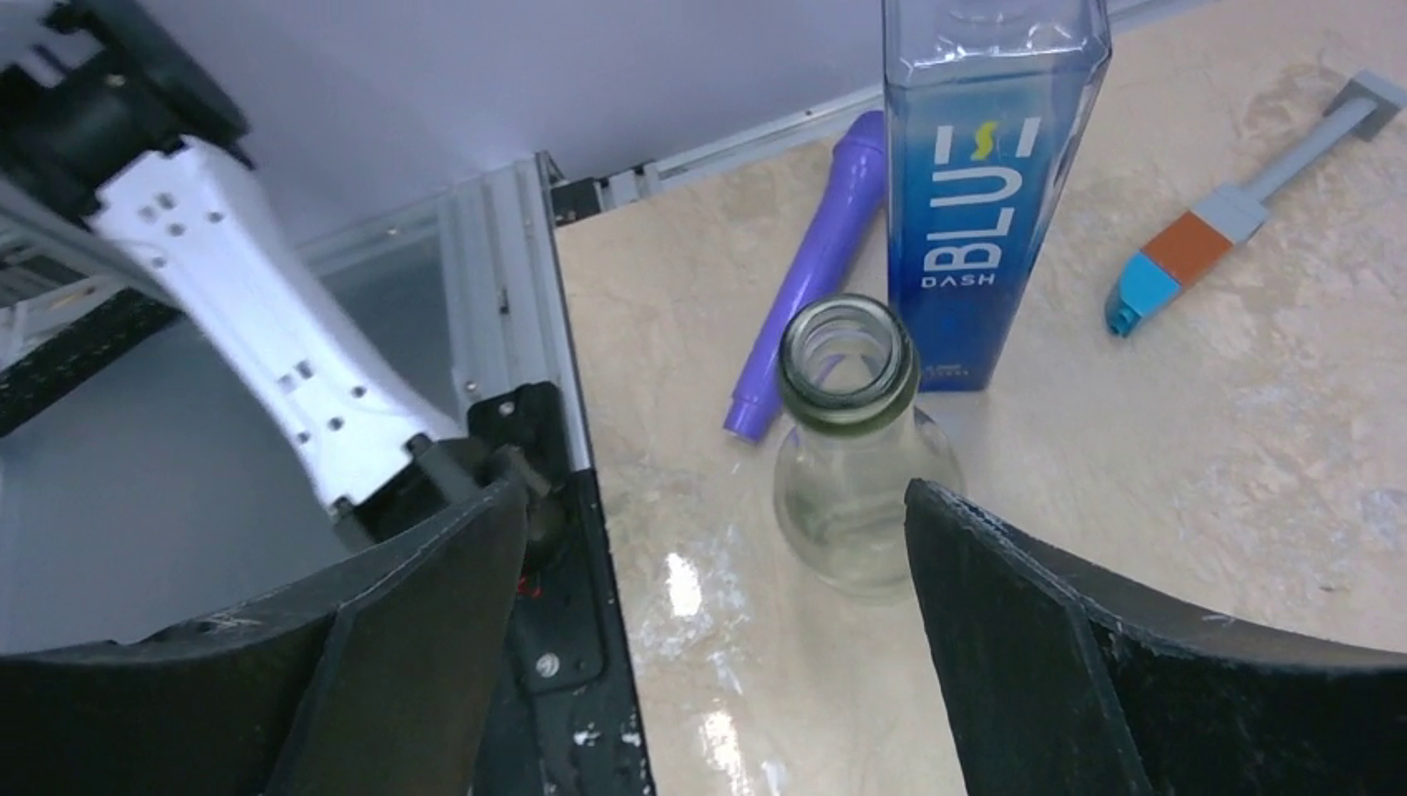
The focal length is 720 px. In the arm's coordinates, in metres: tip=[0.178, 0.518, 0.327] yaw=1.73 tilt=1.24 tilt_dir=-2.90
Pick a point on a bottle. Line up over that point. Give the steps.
Bottle: pixel (866, 443)
Where the gripper would land: (826, 661)
Offset right in the image ≈ 0.033 m
Offset up in the image ≈ 0.024 m
Image right, in the arm's axes = (cos(yaw), sin(yaw)) = (cos(1.73), sin(1.73)) = (-0.159, 0.987)
Image up, in the arm's axes = (-sin(yaw), cos(yaw)) = (-0.987, -0.159)
Move = offset right * image right + offset up * image up = 0.033 * (-0.159, 0.987) + 0.024 * (-0.987, -0.159) = (-0.029, 0.029) m
Target = tip + move = (0.178, 0.518) + (-0.029, 0.029) = (0.149, 0.547) m
Length of the move = sqrt((-0.029)^2 + 0.029^2) = 0.041 m
Lined up before moving (within 0.02 m)? 0.041 >= 0.02, so no
